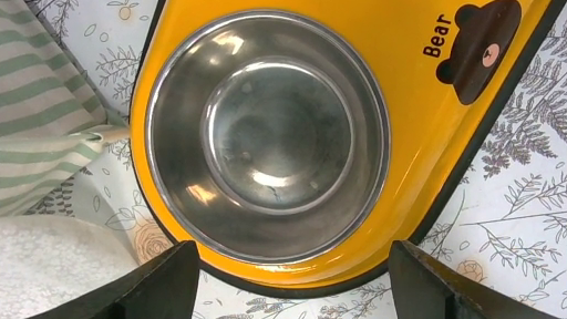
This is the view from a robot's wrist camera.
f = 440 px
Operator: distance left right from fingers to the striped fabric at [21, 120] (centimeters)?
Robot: The horizontal offset in the image from the tool tip to the striped fabric at [21, 120] is 14.7 centimeters to the left.
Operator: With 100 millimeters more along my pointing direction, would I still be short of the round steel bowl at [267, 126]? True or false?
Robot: true
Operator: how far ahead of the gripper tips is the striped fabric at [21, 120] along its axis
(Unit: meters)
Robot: The remaining forward travel before the fingers are even with the striped fabric at [21, 120] is 0.102 meters.
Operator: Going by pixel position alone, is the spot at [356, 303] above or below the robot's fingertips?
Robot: The spot at [356, 303] appears below the robot's fingertips in the shot.
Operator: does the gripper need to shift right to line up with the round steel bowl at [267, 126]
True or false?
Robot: false
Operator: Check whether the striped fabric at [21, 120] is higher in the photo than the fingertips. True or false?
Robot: True.
